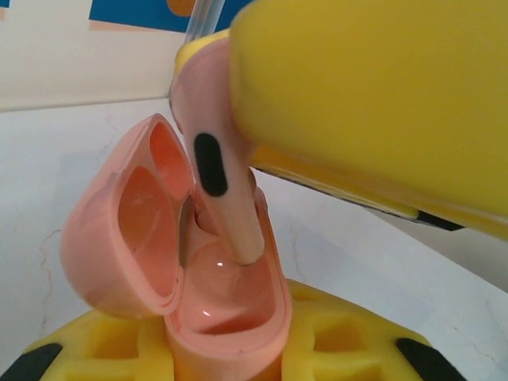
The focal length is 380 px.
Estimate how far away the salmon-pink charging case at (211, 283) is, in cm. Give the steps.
Real size ≈ 4.3 cm
Edges: (98, 173), (281, 350)
Size in the image = sqrt((281 - 98)^2 + (350 - 173)^2) = 255 px
Depth = focal length * real size / size in the image = 380 * 4.3 / 255 = 6.4 cm
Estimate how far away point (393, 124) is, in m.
0.035
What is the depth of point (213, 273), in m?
0.074
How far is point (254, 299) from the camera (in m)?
0.069
